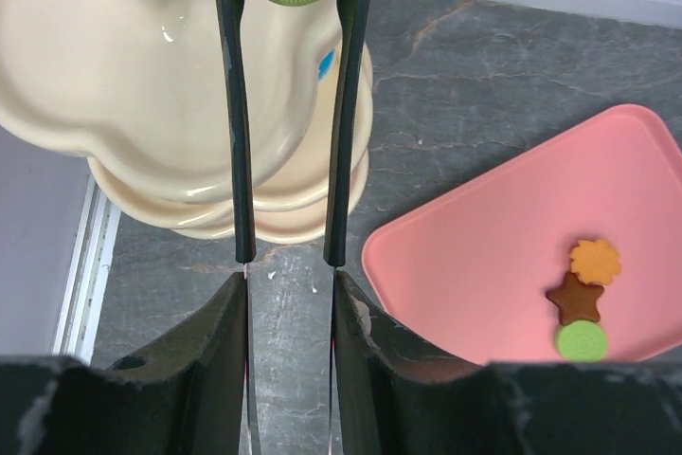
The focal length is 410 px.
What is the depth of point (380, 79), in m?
0.422
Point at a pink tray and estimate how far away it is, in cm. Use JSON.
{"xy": [464, 261], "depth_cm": 40.7}
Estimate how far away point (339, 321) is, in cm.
12.1
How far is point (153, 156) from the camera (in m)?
0.199
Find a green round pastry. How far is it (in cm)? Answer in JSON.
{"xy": [581, 340], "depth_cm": 38.3}
